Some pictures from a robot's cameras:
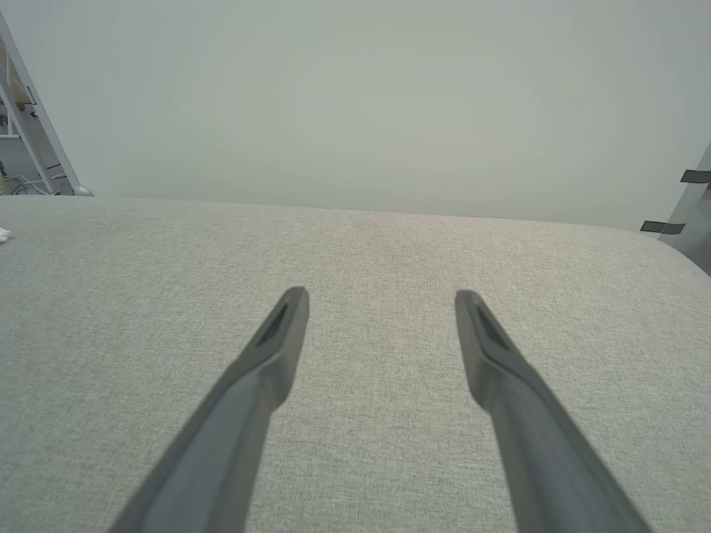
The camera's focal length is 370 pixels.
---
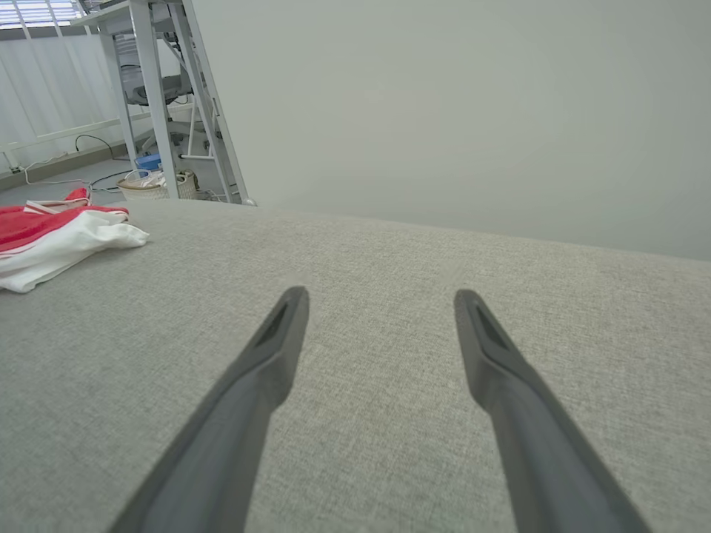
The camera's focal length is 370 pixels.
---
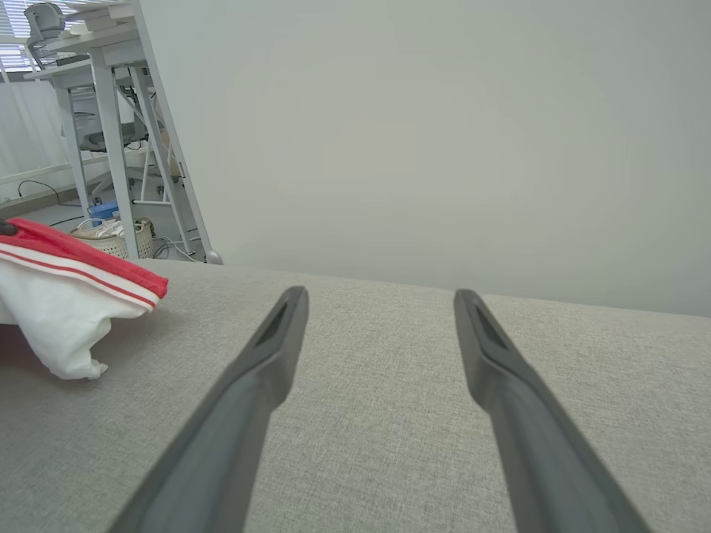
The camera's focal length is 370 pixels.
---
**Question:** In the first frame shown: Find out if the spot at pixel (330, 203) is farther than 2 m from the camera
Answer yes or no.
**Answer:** No

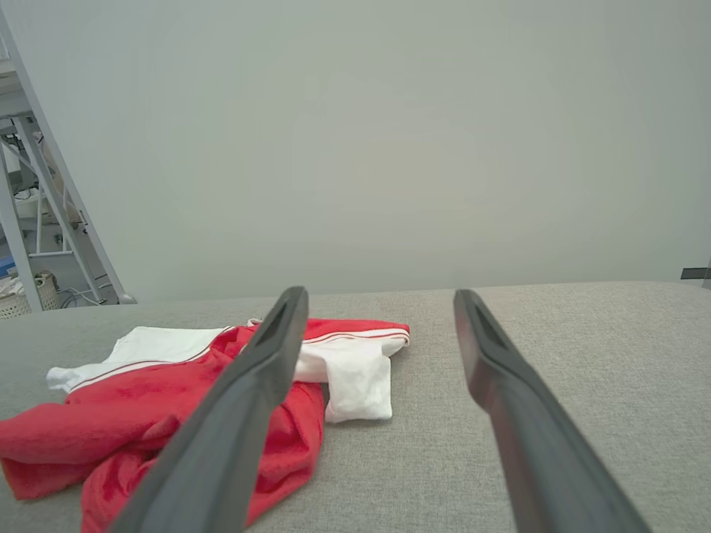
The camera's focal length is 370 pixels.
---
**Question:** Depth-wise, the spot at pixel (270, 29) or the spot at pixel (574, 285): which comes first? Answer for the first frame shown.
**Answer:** The spot at pixel (574, 285) is nearer.

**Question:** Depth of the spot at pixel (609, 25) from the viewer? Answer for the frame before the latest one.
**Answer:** Close to 0.379 m.

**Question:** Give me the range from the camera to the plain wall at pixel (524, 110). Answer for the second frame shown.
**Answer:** Roughly 0.427 m.

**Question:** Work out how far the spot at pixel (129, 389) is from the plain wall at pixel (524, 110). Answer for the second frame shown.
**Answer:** Looks like 0.472 m.

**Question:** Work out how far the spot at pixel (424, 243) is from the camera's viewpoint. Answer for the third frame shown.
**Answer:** Close to 0.612 m.

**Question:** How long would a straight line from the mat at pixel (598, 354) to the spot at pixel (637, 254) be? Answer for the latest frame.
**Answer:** That's roughly 0.356 m.

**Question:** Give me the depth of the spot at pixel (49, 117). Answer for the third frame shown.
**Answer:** Roughly 2.617 m.

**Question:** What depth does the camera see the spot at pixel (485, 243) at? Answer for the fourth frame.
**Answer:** I'd say 0.611 m.

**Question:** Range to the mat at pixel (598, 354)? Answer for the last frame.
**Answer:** Roughly 0.309 m.

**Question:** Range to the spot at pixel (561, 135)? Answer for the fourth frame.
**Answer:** The depth is 0.509 m.

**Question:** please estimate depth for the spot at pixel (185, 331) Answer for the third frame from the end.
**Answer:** Roughly 0.224 m from the viewpoint.

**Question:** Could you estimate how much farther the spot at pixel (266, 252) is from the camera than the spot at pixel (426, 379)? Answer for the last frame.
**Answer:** The spot at pixel (266, 252) sits 0.421 m further back.

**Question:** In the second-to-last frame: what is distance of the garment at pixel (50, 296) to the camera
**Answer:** Looks like 0.269 m.

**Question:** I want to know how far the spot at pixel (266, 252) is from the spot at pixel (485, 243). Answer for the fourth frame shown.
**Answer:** It's about 0.415 m.

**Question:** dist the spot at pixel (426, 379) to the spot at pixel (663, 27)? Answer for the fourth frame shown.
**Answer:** I get 0.527 m.

